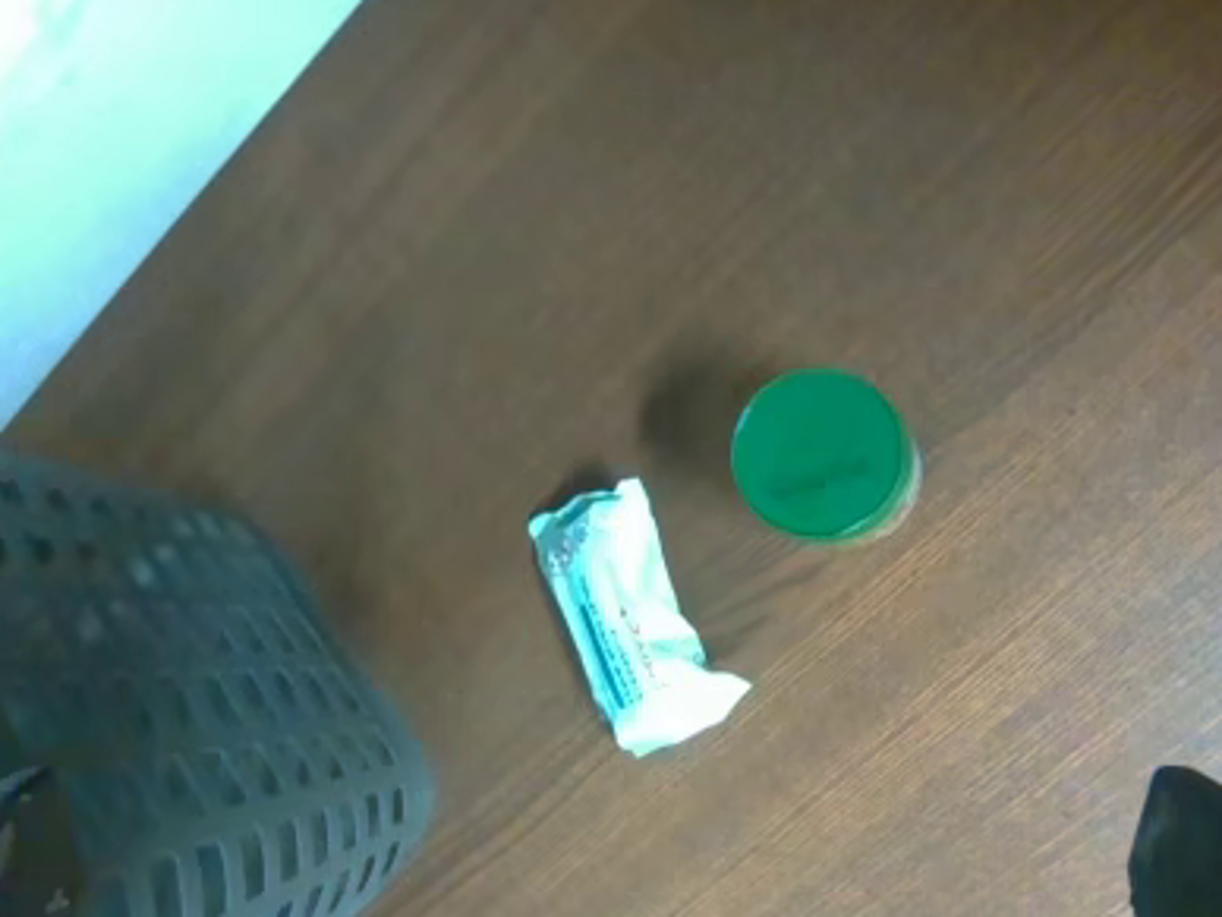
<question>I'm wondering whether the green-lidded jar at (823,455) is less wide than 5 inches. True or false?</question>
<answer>True.</answer>
